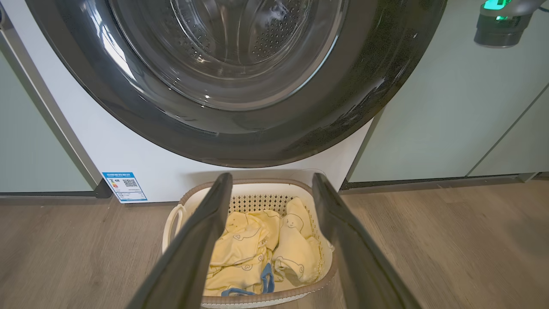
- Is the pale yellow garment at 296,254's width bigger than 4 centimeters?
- Yep.
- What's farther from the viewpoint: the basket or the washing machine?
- The basket.
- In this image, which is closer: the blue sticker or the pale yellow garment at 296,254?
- The pale yellow garment.
